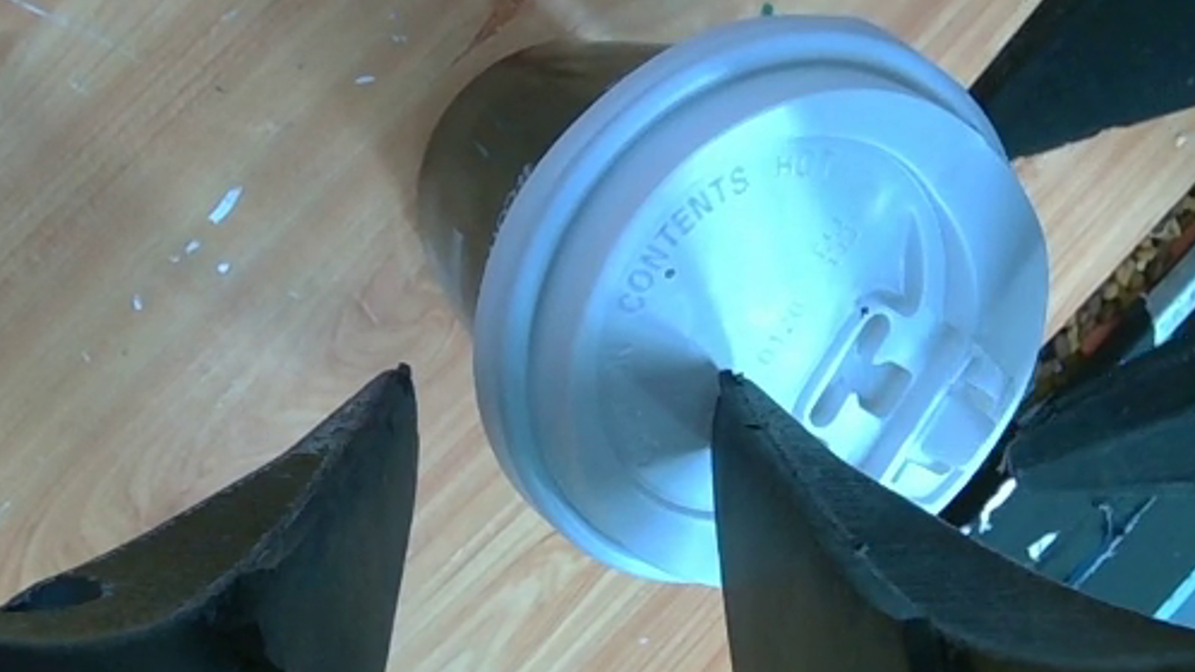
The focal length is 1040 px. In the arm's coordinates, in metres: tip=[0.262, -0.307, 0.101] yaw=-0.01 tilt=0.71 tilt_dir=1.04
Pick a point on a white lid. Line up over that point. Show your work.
White lid: at (769, 226)
Spot straight below the gripper: (563, 392)
Gap right in the image ~ 0.025 m
Gap up in the image ~ 0.025 m
Image right, in the arm's axes = (cos(yaw), sin(yaw)) = (cos(-0.01), sin(-0.01)) = (1.000, -0.010)
Image up, in the arm's axes = (-sin(yaw), cos(yaw)) = (0.010, 1.000)
Move = gap right * image right + gap up * image up = 0.025 * (1.000, -0.010) + 0.025 * (0.010, 1.000) = (0.025, 0.025) m
Goal = tip + move = (0.262, -0.307) + (0.025, 0.025) = (0.287, -0.282) m
Length of the move = sqrt(0.025**2 + 0.025**2) = 0.035 m
Lined up before moving (within 0.02 m)? 0.035 >= 0.02, so no
